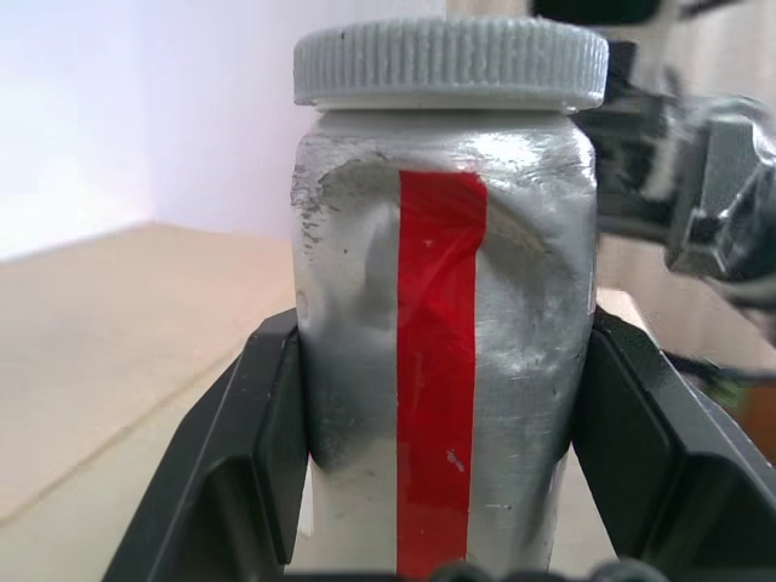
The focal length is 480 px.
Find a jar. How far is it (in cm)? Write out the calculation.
Pixel: (437, 363)
Edge pixels: (296, 293), (593, 300)
Size in pixels = sqrt((593 - 296)^2 + (300 - 293)^2) = 297 px
Actual size ≈ 4.6 cm
Depth = focal length * actual size / size in pixels = 480 * 4.6 / 297 = 7.4 cm
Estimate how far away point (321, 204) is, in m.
0.068
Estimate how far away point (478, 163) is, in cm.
6.2
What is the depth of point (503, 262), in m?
0.065
